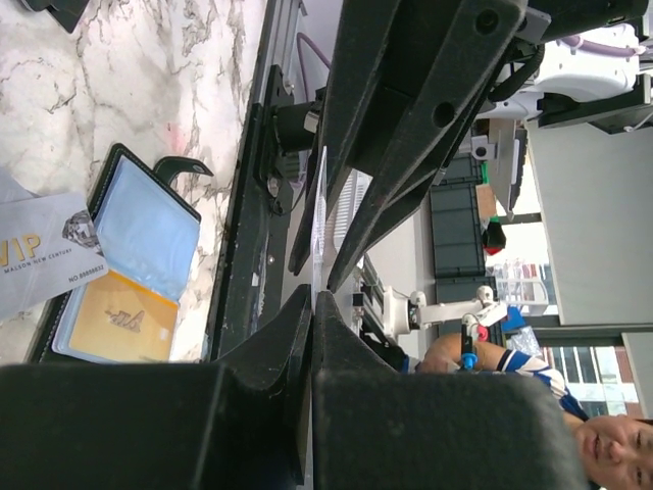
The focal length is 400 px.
In camera coordinates, point (x=441, y=200) has a depth of 9 feet.
In camera coordinates, point (x=182, y=254) has a depth of 1 foot.
In camera coordinates, point (x=605, y=406) has a depth of 8 feet.
